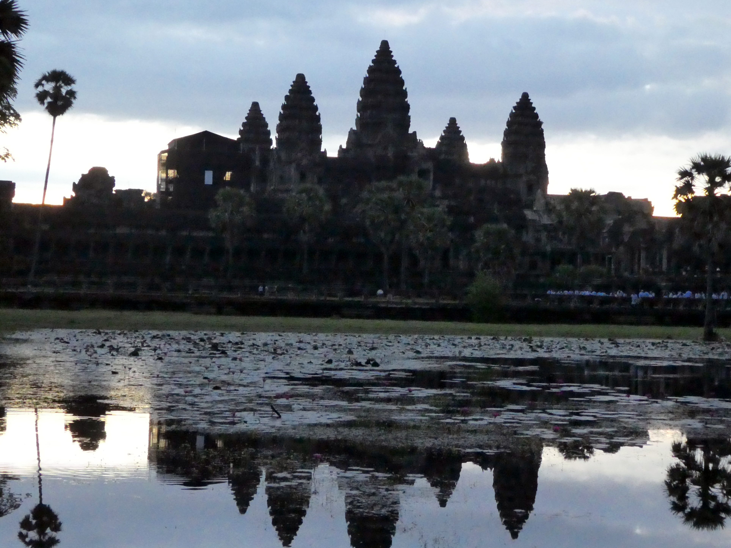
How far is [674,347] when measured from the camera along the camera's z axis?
38.1 meters

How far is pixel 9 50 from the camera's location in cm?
3253

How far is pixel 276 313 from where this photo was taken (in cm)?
5834

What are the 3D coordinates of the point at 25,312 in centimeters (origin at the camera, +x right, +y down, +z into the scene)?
(-1448, 166, 4987)

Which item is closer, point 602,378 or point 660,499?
point 660,499

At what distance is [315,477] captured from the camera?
1009cm

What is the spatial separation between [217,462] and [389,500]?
86.0 inches

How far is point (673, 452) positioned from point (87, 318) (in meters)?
37.8

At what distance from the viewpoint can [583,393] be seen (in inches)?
748

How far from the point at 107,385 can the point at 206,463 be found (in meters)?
7.72

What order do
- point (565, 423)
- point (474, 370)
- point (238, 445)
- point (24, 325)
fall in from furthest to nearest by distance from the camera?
point (24, 325) > point (474, 370) > point (565, 423) > point (238, 445)

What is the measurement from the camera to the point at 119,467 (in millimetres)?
10461

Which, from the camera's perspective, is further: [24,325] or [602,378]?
[24,325]

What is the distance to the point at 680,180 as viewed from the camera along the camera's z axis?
47125 millimetres

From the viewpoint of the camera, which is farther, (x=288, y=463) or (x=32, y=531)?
(x=288, y=463)

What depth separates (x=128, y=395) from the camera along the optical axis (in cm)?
1652

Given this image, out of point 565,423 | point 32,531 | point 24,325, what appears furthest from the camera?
point 24,325

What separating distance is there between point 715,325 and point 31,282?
40931 mm

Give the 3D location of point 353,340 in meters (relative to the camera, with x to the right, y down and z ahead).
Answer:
(-0.38, 2.02, 35.33)

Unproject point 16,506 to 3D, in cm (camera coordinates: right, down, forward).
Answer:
(-257, 171, 863)

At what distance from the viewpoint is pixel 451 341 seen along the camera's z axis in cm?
3692

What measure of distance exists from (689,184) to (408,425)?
36.0 m

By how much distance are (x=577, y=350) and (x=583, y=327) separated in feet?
63.0
